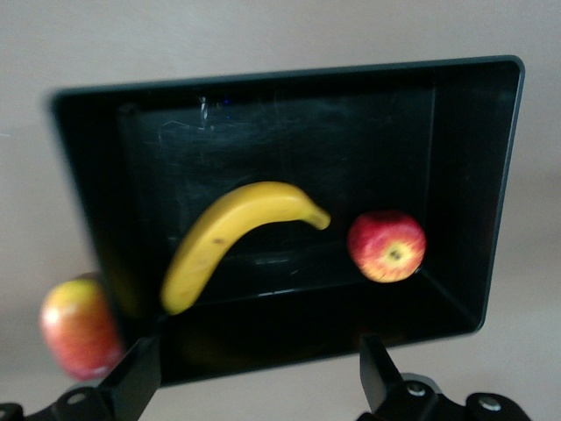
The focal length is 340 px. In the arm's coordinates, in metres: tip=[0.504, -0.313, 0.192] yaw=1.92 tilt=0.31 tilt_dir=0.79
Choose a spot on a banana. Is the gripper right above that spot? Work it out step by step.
Banana: at (233, 237)
Going straight down, the gripper lands at: (247, 222)
Gap right in the image ≈ -0.014 m
Gap up in the image ≈ -0.013 m
Image right, in the arm's axes = (cos(yaw), sin(yaw)) = (cos(1.92), sin(1.92)) = (-0.342, 0.940)
Image up, in the arm's axes = (-sin(yaw), cos(yaw)) = (-0.940, -0.342)
Move = gap right · image right + gap up · image up = -0.014 · (-0.342, 0.940) + (-0.013) · (-0.940, -0.342) = (0.017, -0.009) m
New position = tip + move = (0.504, -0.313) + (0.017, -0.009) = (0.521, -0.322) m
Distance to move = √(0.017² + (-0.009)²) = 0.019 m
Lined up (within 0.02 m)? 0.019 < 0.02, so yes
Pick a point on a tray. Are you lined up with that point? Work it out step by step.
Tray: at (500, 175)
Going straight down, the gripper lands at: (247, 222)
Gap right in the image ≈ 0.206 m
Gap up in the image ≈ 0.044 m
Image right, in the arm's axes = (cos(yaw), sin(yaw)) = (cos(1.92), sin(1.92)) = (-0.342, 0.940)
Image up, in the arm's axes = (-sin(yaw), cos(yaw)) = (-0.940, -0.342)
Move = gap right · image right + gap up · image up = 0.206 · (-0.342, 0.940) + 0.044 · (-0.940, -0.342) = (-0.112, 0.179) m
New position = tip + move = (0.504, -0.313) + (-0.112, 0.179) = (0.392, -0.134) m
Distance to move = √((-0.112)² + 0.179²) = 0.211 m
Lined up (within 0.02 m)? 0.211 ≥ 0.02, so no
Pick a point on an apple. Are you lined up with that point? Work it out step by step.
Apple: at (387, 246)
Going straight down, the gripper lands at: (247, 222)
Gap right in the image ≈ 0.125 m
Gap up in the image ≈ -0.024 m
Image right, in the arm's axes = (cos(yaw), sin(yaw)) = (cos(1.92), sin(1.92)) = (-0.342, 0.940)
Image up, in the arm's axes = (-sin(yaw), cos(yaw)) = (-0.940, -0.342)
Move = gap right · image right + gap up · image up = 0.125 · (-0.342, 0.940) + (-0.024) · (-0.940, -0.342) = (-0.020, 0.126) m
New position = tip + move = (0.504, -0.313) + (-0.020, 0.126) = (0.484, -0.187) m
Distance to move = √((-0.020)² + 0.126²) = 0.128 m
Lined up (within 0.02 m)? 0.128 ≥ 0.02, so no
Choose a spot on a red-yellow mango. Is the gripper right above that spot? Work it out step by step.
Red-yellow mango: at (78, 329)
Going straight down, the gripper lands at: (247, 222)
Gap right in the image ≈ -0.162 m
Gap up in the image ≈ -0.089 m
Image right, in the arm's axes = (cos(yaw), sin(yaw)) = (cos(1.92), sin(1.92)) = (-0.342, 0.940)
Image up, in the arm's axes = (-sin(yaw), cos(yaw)) = (-0.940, -0.342)
Move = gap right · image right + gap up · image up = -0.162 · (-0.342, 0.940) + (-0.089) · (-0.940, -0.342) = (0.139, -0.122) m
New position = tip + move = (0.504, -0.313) + (0.139, -0.122) = (0.643, -0.435) m
Distance to move = √(0.139² + (-0.122)²) = 0.185 m
Lined up (within 0.02 m)? 0.185 ≥ 0.02, so no
